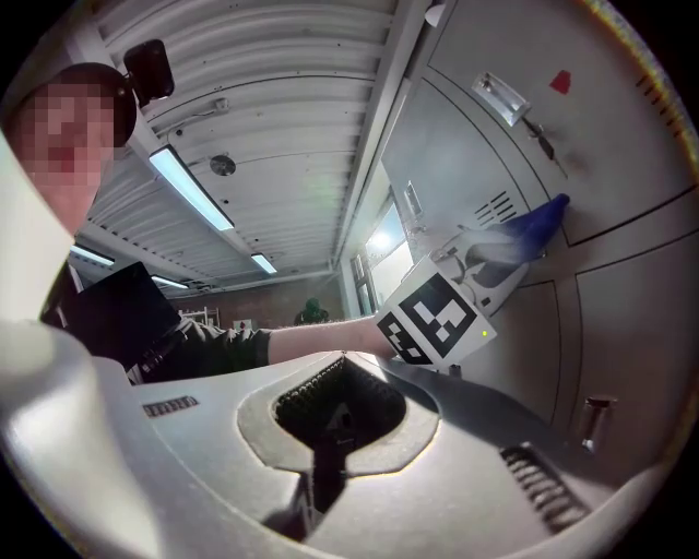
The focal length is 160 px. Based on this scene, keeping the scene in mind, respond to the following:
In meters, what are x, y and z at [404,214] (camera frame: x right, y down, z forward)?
(0.159, -0.171, 0.433)

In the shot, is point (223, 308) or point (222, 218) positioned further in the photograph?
point (223, 308)

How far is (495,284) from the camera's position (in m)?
0.15

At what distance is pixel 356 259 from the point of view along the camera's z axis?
3.63 metres

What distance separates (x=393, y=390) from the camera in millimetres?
66

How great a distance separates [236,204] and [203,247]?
1.39 metres

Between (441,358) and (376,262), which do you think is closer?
(441,358)

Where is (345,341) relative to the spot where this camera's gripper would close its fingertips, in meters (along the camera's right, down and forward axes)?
(0.004, 0.037, 0.111)

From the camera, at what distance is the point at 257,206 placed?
195.2 cm

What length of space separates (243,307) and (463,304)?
4720mm

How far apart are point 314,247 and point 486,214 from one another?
136.80 inches

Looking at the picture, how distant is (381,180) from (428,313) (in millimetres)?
1822

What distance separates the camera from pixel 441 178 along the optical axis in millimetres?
278

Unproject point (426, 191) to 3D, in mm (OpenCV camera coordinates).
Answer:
(179, -191, 330)

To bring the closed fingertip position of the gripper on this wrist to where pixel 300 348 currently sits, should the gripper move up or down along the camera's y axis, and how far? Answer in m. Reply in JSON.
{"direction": "down", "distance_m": 0.058}

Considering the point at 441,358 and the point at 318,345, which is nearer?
the point at 441,358

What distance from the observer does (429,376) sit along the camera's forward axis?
0.07 m

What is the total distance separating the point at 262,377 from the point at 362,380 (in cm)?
5.5

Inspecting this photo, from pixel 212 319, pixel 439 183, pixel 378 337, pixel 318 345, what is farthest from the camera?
pixel 212 319

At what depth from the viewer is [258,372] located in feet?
0.23

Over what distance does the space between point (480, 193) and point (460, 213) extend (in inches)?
2.09

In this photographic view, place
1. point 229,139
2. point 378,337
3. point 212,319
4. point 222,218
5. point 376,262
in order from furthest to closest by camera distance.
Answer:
point 212,319 > point 376,262 > point 222,218 > point 229,139 > point 378,337

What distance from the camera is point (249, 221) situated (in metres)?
2.19

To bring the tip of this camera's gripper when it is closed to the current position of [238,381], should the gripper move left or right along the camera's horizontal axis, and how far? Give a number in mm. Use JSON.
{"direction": "left", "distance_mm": 44}

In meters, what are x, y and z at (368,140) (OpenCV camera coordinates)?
(0.178, -1.155, 1.170)

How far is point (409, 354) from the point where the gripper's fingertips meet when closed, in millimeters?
67

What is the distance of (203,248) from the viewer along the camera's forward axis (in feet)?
8.01
